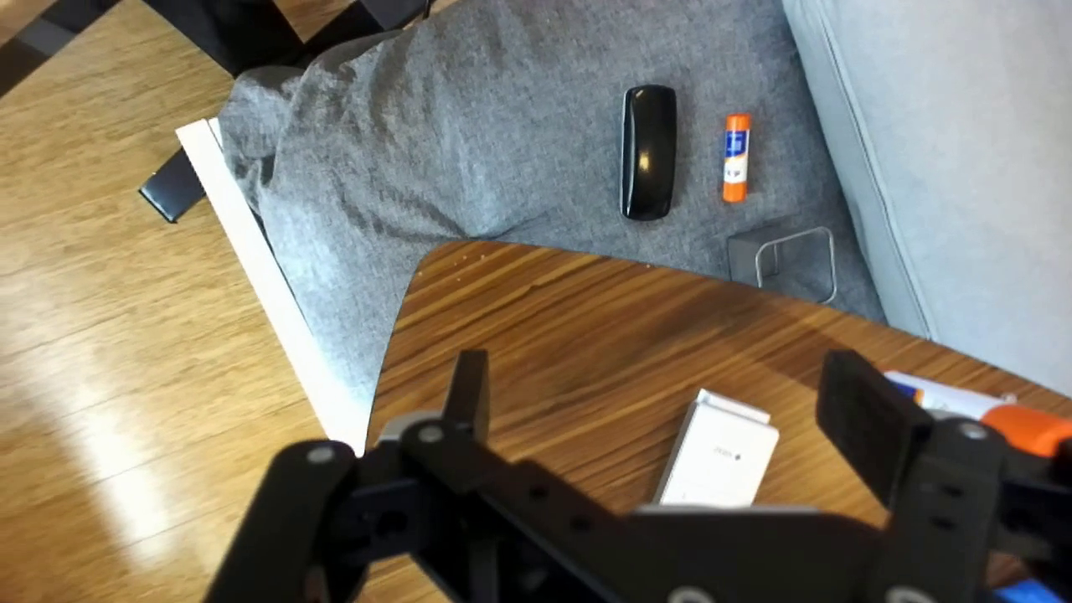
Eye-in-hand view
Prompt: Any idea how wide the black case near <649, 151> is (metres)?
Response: For the black case near <649, 151>, the width is 0.064 m.

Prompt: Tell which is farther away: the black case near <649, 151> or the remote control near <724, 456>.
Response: As for the black case near <649, 151> and the remote control near <724, 456>, the farther away is the black case.

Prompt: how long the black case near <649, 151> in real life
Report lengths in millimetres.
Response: In the real world, the longest dimension of the black case near <649, 151> is about 160 mm.

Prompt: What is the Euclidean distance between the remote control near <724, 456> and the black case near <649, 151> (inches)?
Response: In the real scene, the remote control near <724, 456> and the black case near <649, 151> are separated by 20.1 in, point to point.

